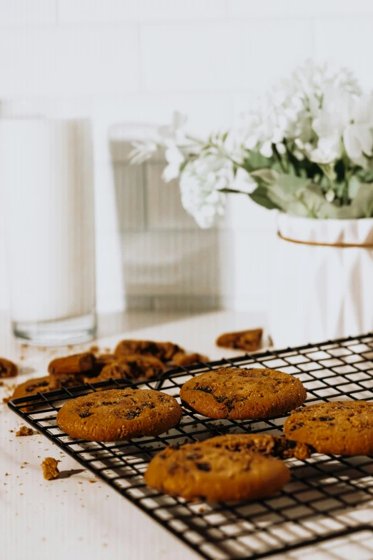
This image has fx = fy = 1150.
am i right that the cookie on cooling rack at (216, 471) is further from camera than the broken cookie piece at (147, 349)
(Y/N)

N

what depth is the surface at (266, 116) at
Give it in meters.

about 0.728 m

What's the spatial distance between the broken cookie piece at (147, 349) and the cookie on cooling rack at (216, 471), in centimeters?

about 25.1 cm

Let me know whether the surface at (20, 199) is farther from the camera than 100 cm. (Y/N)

N

